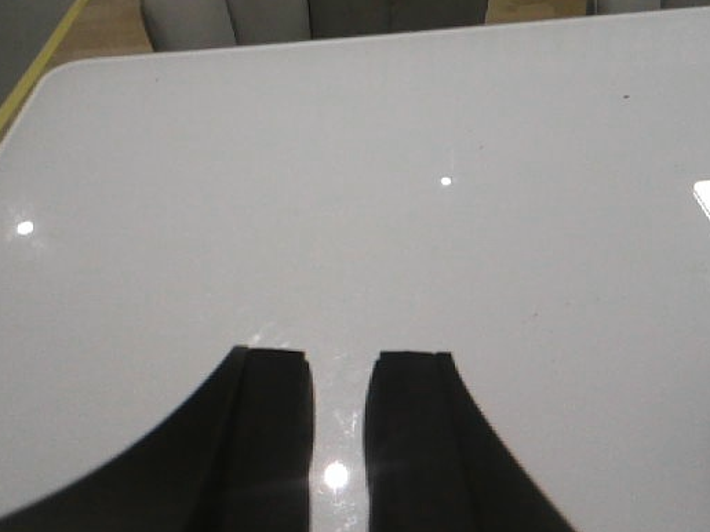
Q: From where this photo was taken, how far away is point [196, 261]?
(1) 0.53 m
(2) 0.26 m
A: 1
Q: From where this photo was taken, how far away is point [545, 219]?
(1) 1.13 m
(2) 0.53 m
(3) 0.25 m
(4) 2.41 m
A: 2
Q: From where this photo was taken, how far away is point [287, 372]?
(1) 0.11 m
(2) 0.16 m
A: 1
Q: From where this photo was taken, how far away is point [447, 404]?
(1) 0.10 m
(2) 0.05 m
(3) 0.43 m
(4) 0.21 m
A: 1
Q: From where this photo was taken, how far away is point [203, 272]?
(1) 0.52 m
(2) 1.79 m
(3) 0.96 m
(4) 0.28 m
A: 1
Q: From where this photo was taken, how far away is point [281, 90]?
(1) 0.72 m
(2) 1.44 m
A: 1
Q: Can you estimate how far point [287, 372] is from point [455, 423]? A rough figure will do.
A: 0.03 m.
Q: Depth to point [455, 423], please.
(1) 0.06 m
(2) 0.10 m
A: 2
